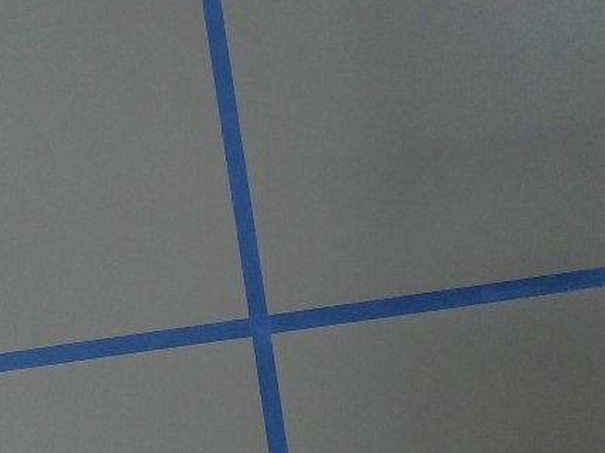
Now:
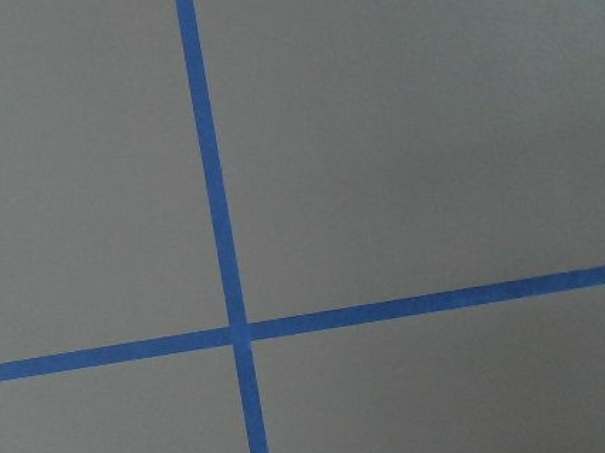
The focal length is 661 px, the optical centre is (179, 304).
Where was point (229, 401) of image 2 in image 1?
[248, 395]
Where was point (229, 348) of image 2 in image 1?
[249, 340]
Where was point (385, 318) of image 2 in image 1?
[412, 313]
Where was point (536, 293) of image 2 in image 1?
[568, 289]
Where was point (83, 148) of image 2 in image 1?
[99, 129]
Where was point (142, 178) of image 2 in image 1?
[161, 161]
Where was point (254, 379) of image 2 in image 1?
[275, 373]
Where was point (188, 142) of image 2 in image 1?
[209, 125]
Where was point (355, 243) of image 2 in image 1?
[382, 234]
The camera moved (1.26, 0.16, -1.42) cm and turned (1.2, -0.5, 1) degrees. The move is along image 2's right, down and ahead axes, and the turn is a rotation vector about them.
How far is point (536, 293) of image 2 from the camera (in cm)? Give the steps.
Same point in image 1: (568, 289)
Lens distortion: small
Without the rotation = (568, 289) rotated by (-1.2, 0.5, -1) degrees = (575, 296)
Shift in x = 575 - 536 = 39 px
Pixels from centre = 575 - 179 = 396 px
Depth = (focal length * move right - pixels from centre * move ahead) / shift = (661 * 1.26 - 396 * (-1.42)) / 39 = (832.86 - (-562.32)) / 39 = 1395.18 / 39 = 35.8 cm
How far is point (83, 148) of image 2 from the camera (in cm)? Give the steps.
Same point in image 1: (99, 129)
Lens distortion: small
Without the rotation = (99, 129) rotated by (-1.2, 0.5, -1) degrees = (102, 145)
Shift in x = 102 - 83 = 19 px
Pixels from centre = 102 - 179 = -77 px
Depth = (focal length * move right - pixels from centre * move ahead) / shift = (661 * 1.26 - (-77) * (-1.42)) / 19 = (832.86 - 109.34) / 19 = 723.52 / 19 = 38.1 cm
